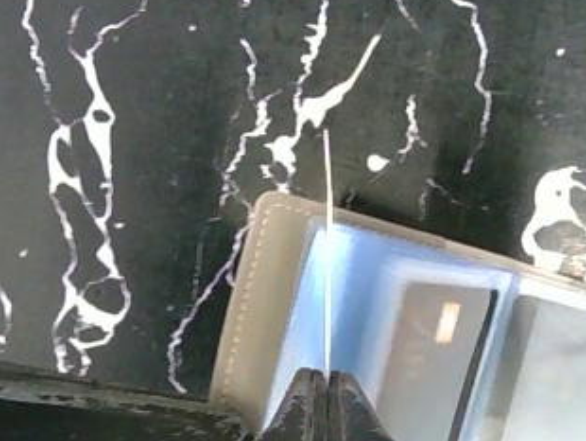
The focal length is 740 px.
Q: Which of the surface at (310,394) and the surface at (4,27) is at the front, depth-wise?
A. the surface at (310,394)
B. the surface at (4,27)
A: A
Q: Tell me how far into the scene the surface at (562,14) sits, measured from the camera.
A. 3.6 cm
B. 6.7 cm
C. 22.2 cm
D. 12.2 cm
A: C
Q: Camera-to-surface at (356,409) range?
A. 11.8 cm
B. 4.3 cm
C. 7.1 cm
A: A
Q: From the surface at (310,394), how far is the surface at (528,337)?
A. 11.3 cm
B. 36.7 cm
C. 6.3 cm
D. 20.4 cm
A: A
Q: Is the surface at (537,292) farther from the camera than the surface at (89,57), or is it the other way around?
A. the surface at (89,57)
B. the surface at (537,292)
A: A
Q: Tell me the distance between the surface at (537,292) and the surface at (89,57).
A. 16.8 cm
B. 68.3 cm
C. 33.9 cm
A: A
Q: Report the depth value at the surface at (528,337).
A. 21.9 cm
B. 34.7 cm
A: A
